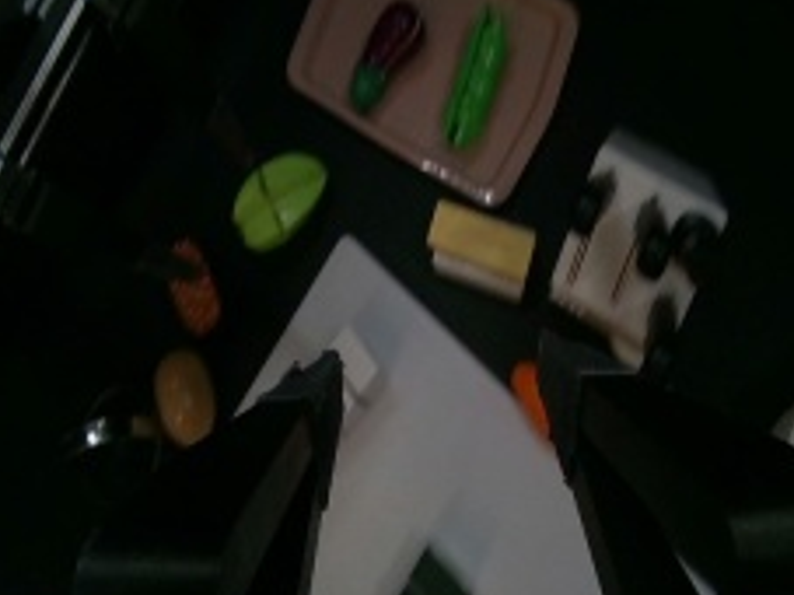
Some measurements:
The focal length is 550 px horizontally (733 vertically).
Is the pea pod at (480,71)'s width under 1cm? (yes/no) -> no
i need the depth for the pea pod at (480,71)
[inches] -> About 17.1in from the camera.
